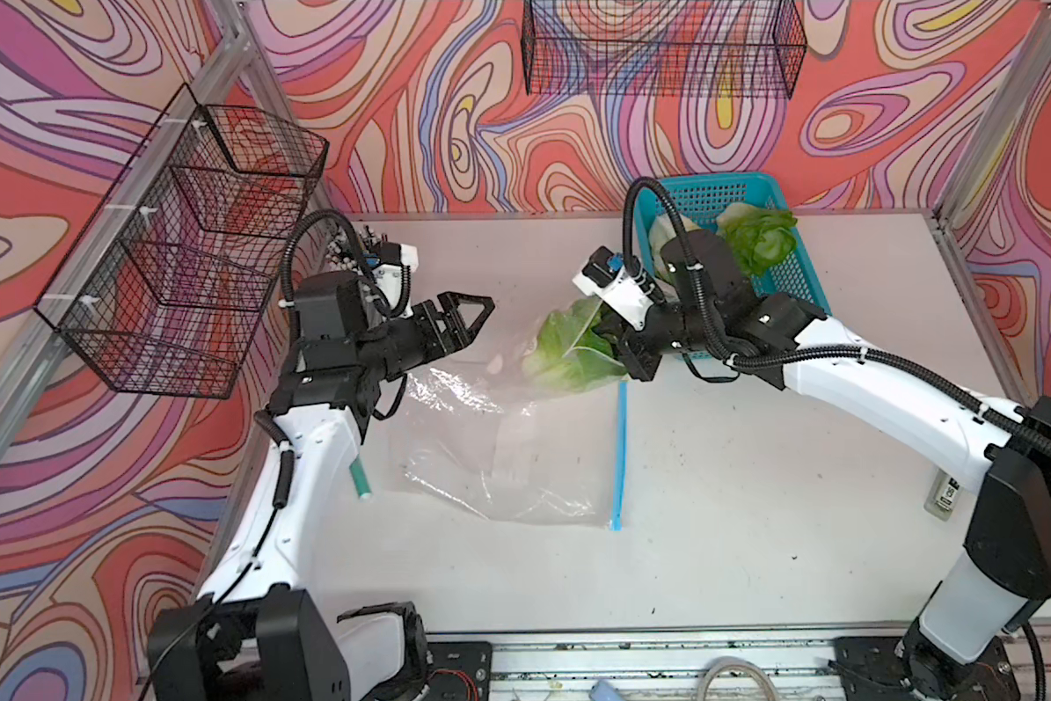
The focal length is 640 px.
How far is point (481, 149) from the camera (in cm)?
115.3
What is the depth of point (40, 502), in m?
0.636
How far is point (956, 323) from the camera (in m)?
1.095
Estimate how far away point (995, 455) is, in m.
0.457
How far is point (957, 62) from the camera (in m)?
1.030
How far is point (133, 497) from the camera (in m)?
0.757
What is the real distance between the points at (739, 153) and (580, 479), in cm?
63.7
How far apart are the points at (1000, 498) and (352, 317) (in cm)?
57.3
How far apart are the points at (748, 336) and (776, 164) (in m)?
0.674
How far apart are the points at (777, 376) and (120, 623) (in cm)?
78.1
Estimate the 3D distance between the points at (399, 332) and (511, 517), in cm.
31.5
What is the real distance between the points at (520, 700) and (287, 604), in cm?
44.8
